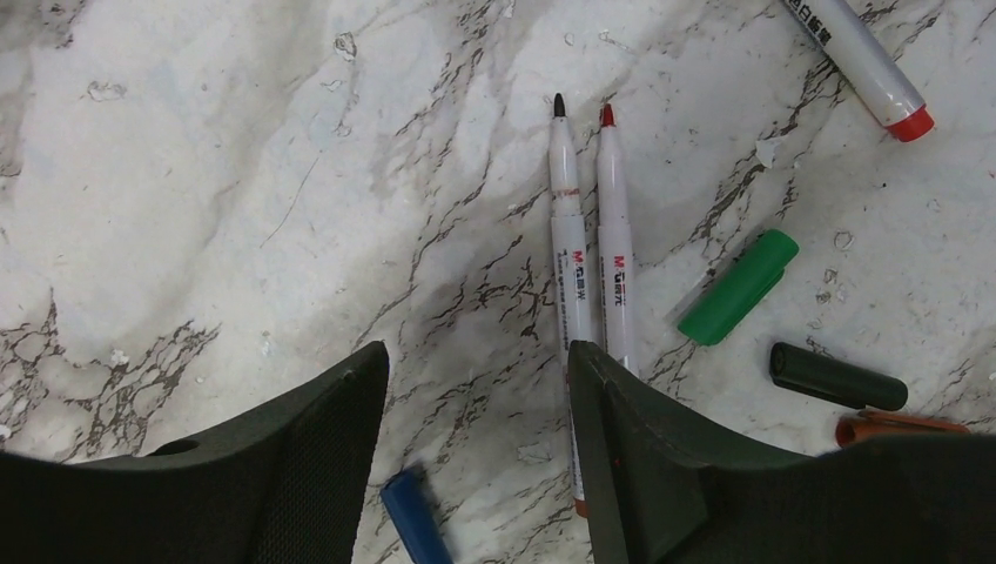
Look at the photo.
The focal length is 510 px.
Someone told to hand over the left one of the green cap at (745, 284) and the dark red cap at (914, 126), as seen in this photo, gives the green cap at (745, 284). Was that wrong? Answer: no
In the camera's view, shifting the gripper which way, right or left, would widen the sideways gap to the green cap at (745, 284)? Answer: left
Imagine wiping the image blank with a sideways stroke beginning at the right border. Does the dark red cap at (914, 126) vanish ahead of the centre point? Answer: yes
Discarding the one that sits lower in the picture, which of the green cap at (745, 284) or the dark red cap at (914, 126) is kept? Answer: the dark red cap
